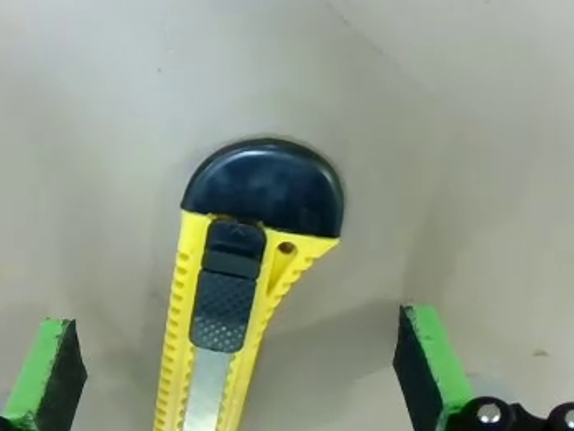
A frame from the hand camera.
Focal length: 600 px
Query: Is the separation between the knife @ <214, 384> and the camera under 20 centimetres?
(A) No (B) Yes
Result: B
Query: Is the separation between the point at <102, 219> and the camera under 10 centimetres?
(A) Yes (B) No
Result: B
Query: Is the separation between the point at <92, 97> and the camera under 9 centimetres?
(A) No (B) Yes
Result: A
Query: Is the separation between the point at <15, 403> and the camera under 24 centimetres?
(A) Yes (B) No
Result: A
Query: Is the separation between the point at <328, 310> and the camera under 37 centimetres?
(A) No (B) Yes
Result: B
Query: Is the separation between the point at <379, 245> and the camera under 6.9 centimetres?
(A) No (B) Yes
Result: A
